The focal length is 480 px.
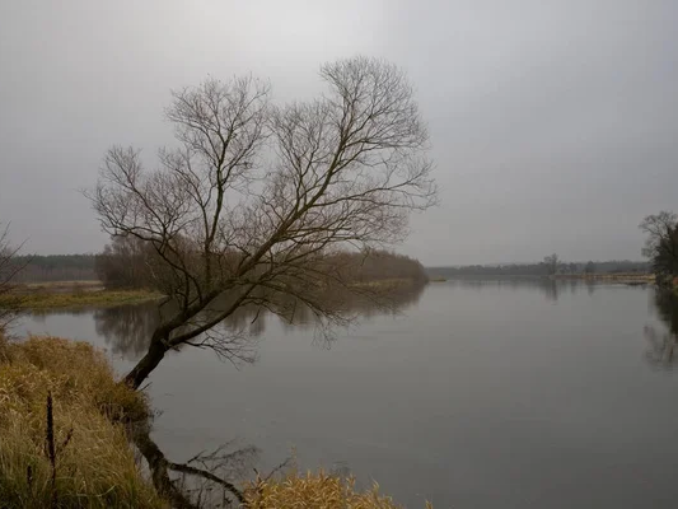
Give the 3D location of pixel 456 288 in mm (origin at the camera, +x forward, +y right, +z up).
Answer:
(66392, 16196, -4673)

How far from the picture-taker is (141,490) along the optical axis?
4.54m

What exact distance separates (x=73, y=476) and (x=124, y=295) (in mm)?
40438

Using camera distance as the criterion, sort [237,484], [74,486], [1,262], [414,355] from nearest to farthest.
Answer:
[74,486], [237,484], [1,262], [414,355]

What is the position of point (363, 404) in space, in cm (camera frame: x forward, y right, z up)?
(997, 50, -310)

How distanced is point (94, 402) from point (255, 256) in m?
3.39

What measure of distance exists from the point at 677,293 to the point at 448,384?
140ft

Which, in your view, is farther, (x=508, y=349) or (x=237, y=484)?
(x=508, y=349)

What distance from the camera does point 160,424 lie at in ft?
28.8

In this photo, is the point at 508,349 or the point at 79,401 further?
the point at 508,349

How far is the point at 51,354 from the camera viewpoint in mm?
9146

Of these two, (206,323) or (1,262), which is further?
(206,323)

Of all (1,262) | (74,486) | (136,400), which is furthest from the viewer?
(136,400)

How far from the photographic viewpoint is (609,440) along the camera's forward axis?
7806mm

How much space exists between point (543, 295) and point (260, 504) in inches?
1801

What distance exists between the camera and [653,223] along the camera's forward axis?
51151 millimetres

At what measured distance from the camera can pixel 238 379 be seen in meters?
12.3

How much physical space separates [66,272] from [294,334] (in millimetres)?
73882

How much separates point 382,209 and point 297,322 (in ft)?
47.7

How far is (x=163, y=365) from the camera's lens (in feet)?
46.0

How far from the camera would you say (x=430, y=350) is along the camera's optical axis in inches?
625

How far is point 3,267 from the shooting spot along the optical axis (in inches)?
299

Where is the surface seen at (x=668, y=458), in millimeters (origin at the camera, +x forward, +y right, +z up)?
(7096, 4887, -3029)
